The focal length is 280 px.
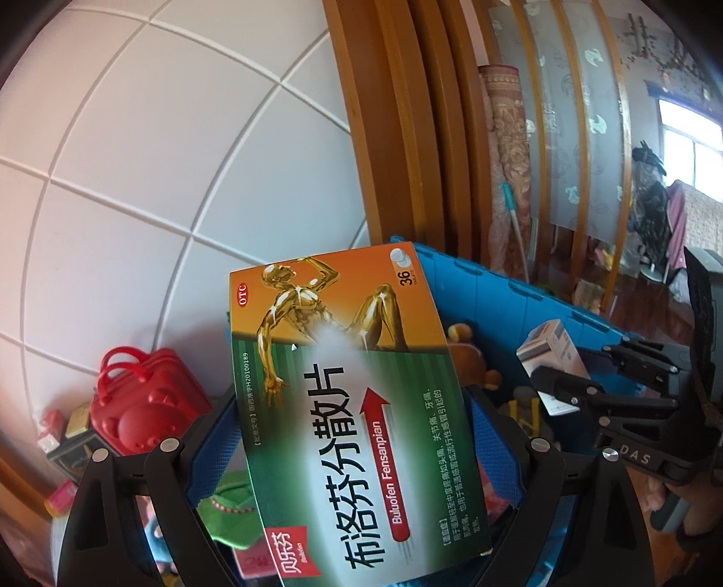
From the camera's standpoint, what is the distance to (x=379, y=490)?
0.08 m

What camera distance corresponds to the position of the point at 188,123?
1.394 ft

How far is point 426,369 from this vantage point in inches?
3.93

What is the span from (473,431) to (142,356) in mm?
683

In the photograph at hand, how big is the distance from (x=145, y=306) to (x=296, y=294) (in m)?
0.63

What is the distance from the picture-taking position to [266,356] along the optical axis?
0.334 feet

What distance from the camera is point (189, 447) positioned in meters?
0.07

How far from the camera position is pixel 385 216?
688 millimetres

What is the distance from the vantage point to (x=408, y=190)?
0.70 m

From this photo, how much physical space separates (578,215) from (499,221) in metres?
0.49

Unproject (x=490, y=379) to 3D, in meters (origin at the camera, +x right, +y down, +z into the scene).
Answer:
(0.245, 0.129, 0.457)

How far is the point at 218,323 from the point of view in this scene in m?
0.66

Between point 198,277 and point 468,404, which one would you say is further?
point 198,277

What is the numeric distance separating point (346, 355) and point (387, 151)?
2.168ft

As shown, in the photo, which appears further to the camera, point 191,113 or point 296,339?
point 191,113

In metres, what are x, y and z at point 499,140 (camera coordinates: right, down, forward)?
(0.555, -0.655, 0.831)

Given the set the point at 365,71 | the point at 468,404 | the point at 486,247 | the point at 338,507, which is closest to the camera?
the point at 338,507

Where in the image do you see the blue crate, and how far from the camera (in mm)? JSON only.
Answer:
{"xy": [520, 306], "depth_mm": 394}
